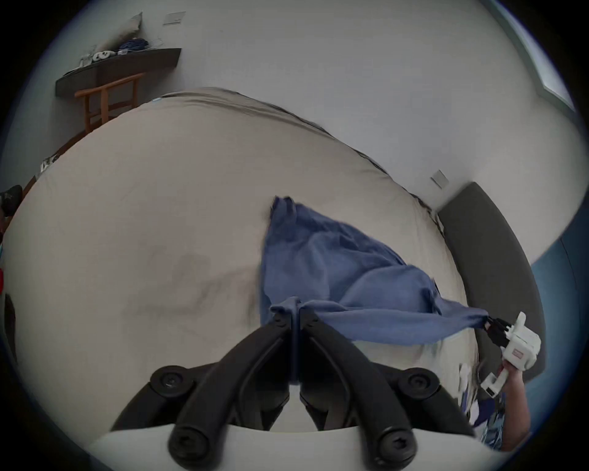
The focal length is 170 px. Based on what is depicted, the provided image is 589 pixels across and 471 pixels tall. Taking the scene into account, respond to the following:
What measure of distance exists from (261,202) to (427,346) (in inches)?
23.30

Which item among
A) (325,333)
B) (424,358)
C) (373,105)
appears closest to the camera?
(325,333)

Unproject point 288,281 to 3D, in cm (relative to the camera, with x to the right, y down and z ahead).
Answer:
(-1.0, 7.4, 27.4)

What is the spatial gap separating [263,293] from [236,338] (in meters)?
0.08

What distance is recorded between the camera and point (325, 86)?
0.71 metres

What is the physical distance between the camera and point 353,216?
496mm

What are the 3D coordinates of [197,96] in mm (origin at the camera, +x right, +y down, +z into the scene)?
(-459, -662, 561)

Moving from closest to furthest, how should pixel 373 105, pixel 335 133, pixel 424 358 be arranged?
pixel 424 358 < pixel 373 105 < pixel 335 133

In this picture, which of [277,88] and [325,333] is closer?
[325,333]

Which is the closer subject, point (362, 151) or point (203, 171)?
point (203, 171)

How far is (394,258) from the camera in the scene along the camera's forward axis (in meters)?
0.42

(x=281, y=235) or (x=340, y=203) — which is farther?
(x=340, y=203)

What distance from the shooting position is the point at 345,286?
309 mm

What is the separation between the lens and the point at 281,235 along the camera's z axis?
0.33 meters

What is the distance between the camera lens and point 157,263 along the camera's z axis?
0.20m

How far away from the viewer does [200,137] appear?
40.1 centimetres

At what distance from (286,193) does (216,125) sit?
1.195 feet

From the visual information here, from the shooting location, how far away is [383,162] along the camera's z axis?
1.00 m

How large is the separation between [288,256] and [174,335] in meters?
0.22

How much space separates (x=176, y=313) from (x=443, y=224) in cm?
162.3

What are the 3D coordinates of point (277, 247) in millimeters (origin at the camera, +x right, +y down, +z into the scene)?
(-31, 20, 312)

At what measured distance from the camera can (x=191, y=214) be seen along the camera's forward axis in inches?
10.68

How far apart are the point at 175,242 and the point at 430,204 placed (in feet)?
5.32
